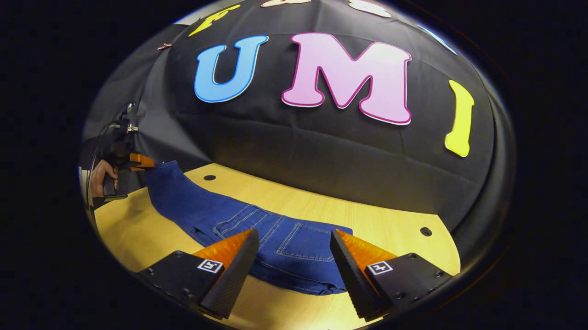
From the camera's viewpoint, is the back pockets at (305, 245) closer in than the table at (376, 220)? Yes
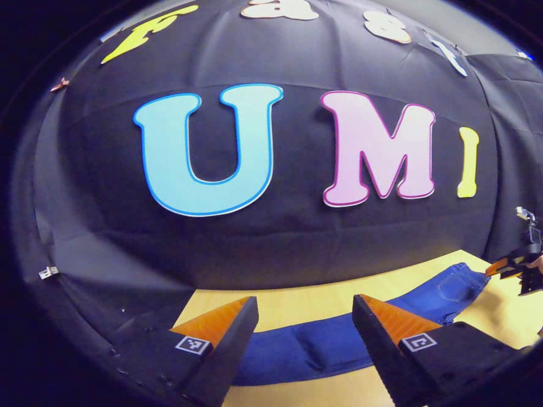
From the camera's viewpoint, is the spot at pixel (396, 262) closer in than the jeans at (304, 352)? No
